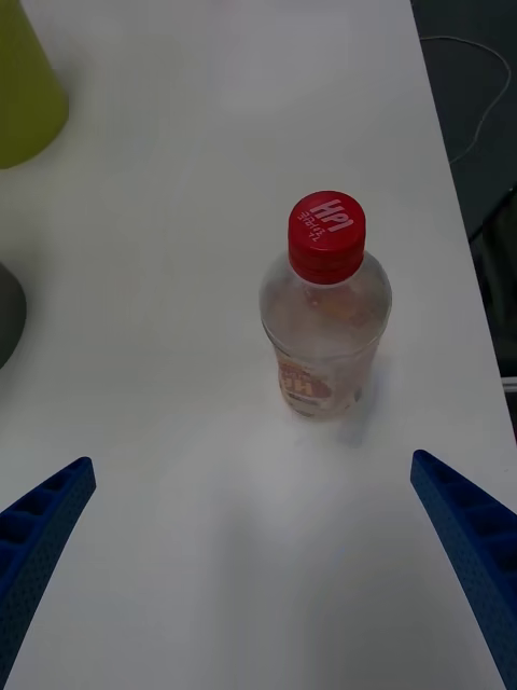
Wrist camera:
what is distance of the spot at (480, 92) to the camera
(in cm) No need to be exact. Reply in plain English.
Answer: From the viewpoint of this photo, the spot at (480, 92) is 151 centimeters away.
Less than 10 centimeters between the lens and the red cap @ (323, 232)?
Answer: No.
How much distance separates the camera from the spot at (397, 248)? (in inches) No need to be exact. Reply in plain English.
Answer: The camera sees the spot at (397, 248) at a depth of 15 inches.
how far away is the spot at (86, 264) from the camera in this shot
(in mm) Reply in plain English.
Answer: In this image, the depth of the spot at (86, 264) is roughly 431 millimeters.
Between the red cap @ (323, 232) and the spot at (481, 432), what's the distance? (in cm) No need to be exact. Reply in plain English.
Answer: The direct distance between the red cap @ (323, 232) and the spot at (481, 432) works out to 25 centimeters.
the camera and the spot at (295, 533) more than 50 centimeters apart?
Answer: No.
